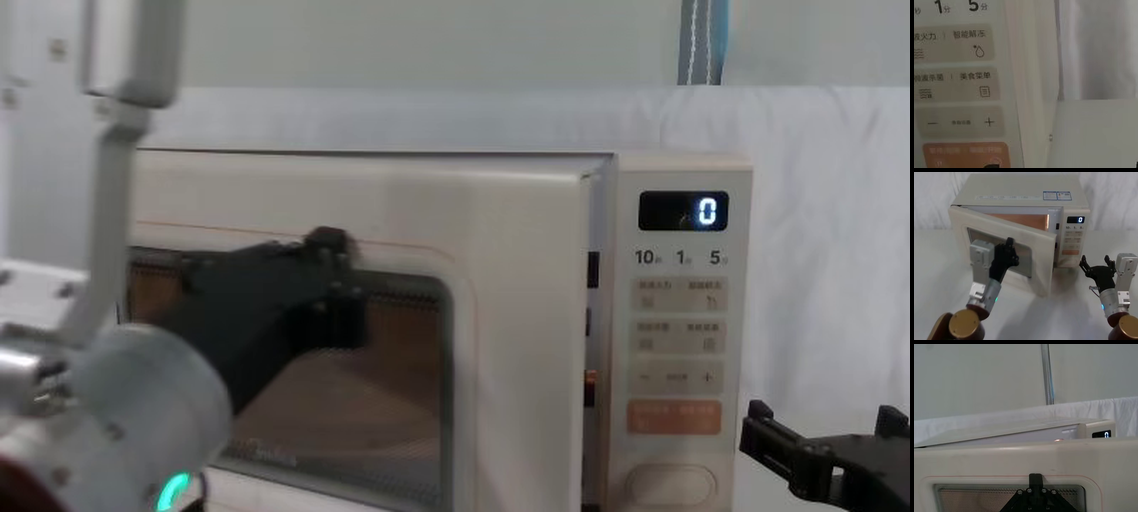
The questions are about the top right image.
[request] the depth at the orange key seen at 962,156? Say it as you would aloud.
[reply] nine inches
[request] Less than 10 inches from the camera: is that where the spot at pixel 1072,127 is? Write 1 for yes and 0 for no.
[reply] 0
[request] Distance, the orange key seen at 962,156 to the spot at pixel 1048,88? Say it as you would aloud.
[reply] six inches
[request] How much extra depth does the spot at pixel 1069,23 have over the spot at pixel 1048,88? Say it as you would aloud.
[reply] seven inches
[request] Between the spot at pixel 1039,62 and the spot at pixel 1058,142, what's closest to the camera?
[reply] the spot at pixel 1039,62
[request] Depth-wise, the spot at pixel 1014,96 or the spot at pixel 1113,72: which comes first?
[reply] the spot at pixel 1014,96
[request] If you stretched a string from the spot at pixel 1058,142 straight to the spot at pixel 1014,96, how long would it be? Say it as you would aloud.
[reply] eight inches
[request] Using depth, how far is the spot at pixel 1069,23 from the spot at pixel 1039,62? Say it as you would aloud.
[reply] ten inches
